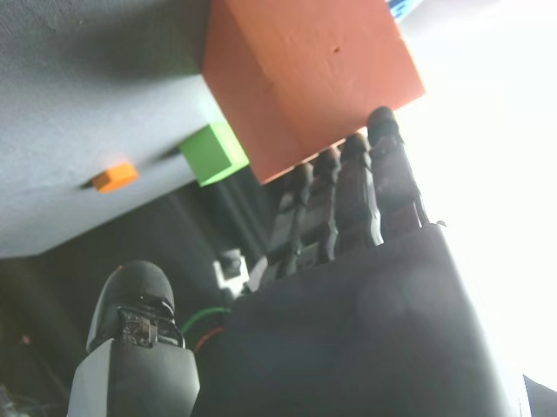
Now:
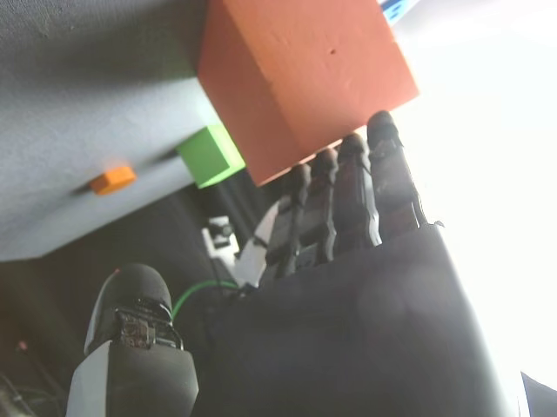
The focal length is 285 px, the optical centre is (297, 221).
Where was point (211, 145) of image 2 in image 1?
[214, 143]
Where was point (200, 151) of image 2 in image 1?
[202, 149]
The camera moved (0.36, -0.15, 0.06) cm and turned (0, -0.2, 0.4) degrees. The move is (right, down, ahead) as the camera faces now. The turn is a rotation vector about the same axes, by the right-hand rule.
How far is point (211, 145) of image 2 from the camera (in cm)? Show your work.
Same point in image 1: (214, 143)
Lens distortion: small
Corrected for the turn = (214, 143) rotated by (0, 0.2, -0.4) degrees = (215, 144)
Parallax in x = 215 - 211 = 4 px, too small to triangulate
Estimated depth ≈ 39.3 cm
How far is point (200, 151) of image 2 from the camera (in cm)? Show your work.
Same point in image 1: (202, 149)
Lens distortion: small
Corrected for the turn = (202, 149) rotated by (0, 0.2, -0.4) degrees = (203, 150)
Parallax in x = 203 - 200 = 3 px, too small to triangulate
Estimated depth ≈ 40.3 cm
